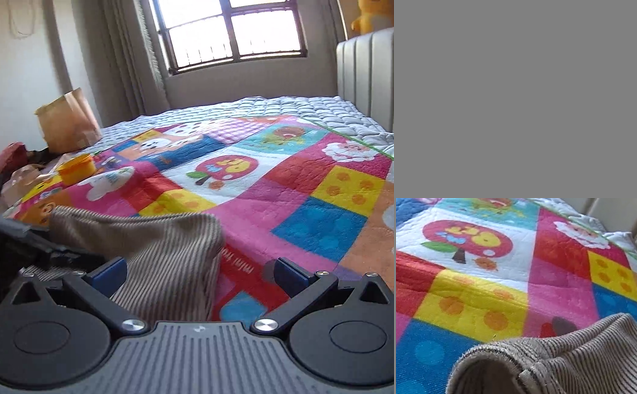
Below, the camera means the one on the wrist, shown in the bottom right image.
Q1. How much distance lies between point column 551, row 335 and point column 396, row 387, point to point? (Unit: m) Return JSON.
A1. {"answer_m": 0.150}

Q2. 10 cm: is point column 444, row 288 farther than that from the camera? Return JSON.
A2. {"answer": true}

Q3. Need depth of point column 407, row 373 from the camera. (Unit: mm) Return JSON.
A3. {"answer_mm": 178}

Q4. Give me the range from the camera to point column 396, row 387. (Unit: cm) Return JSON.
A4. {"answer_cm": 16.4}

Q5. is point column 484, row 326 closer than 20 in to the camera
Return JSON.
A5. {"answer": true}

